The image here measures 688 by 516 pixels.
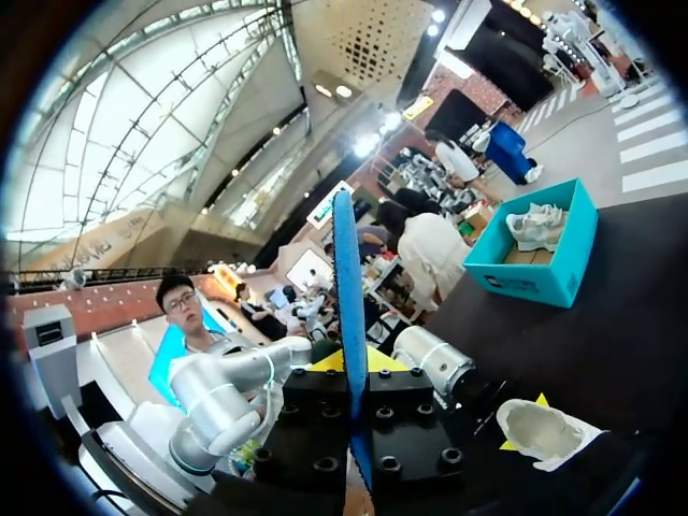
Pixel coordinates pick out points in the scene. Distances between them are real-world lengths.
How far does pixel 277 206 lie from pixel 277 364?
7.357 meters

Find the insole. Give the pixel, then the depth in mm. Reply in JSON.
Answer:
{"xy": [346, 302], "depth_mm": 88}

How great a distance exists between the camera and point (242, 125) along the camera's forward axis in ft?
13.291

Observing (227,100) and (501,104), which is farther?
(501,104)

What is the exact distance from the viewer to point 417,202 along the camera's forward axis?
1.694 m

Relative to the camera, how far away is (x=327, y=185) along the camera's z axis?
7.321 metres

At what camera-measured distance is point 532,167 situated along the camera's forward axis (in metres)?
2.255

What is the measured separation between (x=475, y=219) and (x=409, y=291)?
126.9 centimetres

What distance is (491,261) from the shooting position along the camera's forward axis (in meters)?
0.688

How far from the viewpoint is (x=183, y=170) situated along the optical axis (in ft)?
11.185

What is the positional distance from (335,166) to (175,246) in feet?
18.099

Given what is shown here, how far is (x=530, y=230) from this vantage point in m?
0.515

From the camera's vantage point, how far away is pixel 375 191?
23.515 feet

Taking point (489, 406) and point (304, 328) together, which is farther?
point (304, 328)

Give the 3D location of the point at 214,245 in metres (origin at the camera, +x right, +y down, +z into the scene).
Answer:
(-4.323, -0.560, 5.770)

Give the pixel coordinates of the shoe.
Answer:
(543, 431)

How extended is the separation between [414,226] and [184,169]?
4901 millimetres

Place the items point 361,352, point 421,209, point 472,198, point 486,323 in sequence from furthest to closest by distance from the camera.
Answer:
point 472,198, point 421,209, point 486,323, point 361,352

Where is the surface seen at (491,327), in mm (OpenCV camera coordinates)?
(376, 179, 547)
